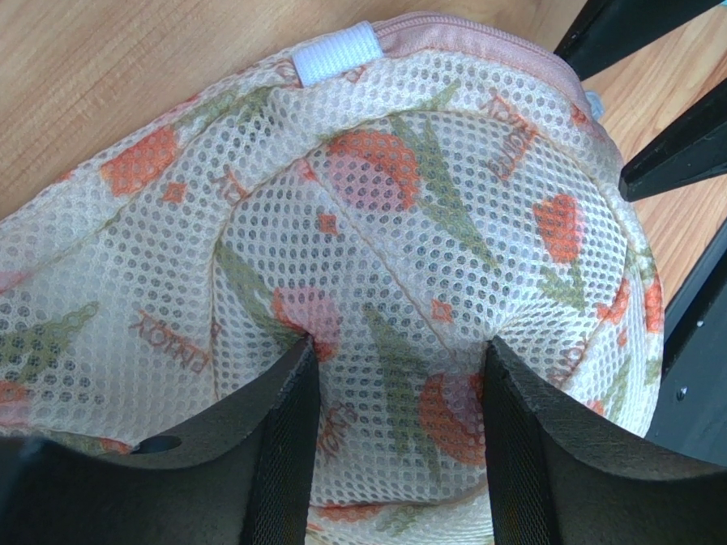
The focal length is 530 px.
The spot at pixel (469,204) — depth? Use cm. Leave out the unit.
Answer: 13.3
From this vantage point, how far off is the spot at pixel (51,122)? Use cm. Leave out the unit.
Answer: 13.9
Distance of the spot at pixel (280,543) from the lens? Use cm. Leave out the unit.
Answer: 9.3
Report the depth value at the spot at pixel (173,291). Use cm. Leave out the unit.
Answer: 13.7
Compute the depth of the spot at pixel (694,78) in camera coordinates. Use cm. Leave out the unit.
Answer: 23.7
What depth would a depth sensor at the camera report for the spot at pixel (369,361)? Use cm. Leave out the unit.
Answer: 13.3
distance camera the spot at pixel (32,331)
Use cm. Leave out the unit.
Answer: 12.9
Determine the distance from the spot at pixel (469,204) to the spot at pixel (369,361). Use cm. Leave out the unit.
Answer: 4.7
